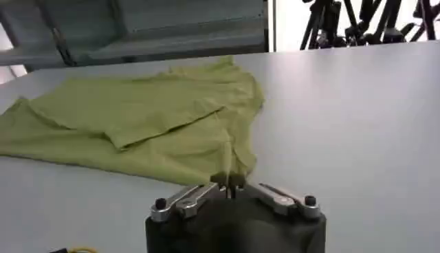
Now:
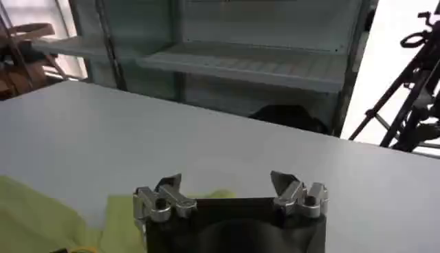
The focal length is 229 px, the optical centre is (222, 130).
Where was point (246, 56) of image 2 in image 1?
[186, 33]
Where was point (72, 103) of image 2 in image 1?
[50, 81]
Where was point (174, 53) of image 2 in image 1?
[122, 43]
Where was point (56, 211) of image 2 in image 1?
[76, 117]
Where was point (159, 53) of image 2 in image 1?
[109, 46]
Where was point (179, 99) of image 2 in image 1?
hidden
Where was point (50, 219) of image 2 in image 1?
[75, 120]
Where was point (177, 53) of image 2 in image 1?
[125, 42]
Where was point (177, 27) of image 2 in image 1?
[119, 20]
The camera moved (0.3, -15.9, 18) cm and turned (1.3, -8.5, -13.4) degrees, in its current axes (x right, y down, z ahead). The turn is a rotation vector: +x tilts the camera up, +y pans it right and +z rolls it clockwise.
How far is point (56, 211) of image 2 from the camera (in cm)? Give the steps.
Same point in image 1: (76, 117)
Lens distortion: small
Corrected for the turn = (76, 117) rotated by (-1.3, 8.5, 13.4) degrees = (126, 96)
Disparity in y = 96 - 211 = -115 px
Pixels from centre = 96 - 130 = -34 px
Depth = (focal length * move down - pixels from centre * move ahead) / disparity = (229 * (-15.9) - (-34) * 18) / (-115) = (-3641.1 - (-612)) / (-115) = -3029.1 / (-115) = 26.3 cm
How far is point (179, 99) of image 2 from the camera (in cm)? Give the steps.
Same point in image 1: hidden, so can't triangulate
Depth by eye ~ 147.1 cm
